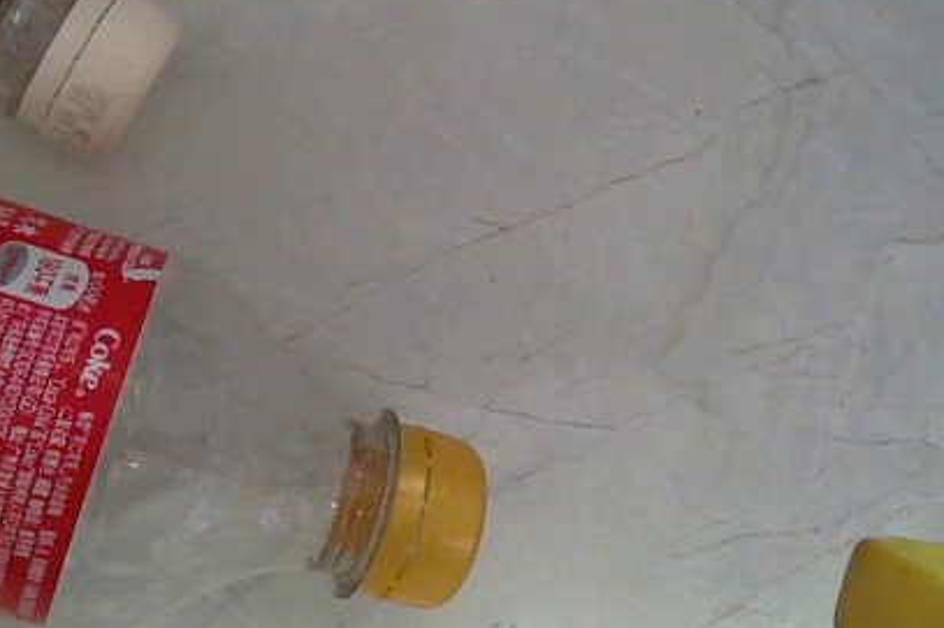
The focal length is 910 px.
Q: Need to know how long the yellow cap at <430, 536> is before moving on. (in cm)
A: I'd put the yellow cap at <430, 536> at 2.9 centimetres.
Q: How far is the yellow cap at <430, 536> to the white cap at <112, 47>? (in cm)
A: 9.8 centimetres
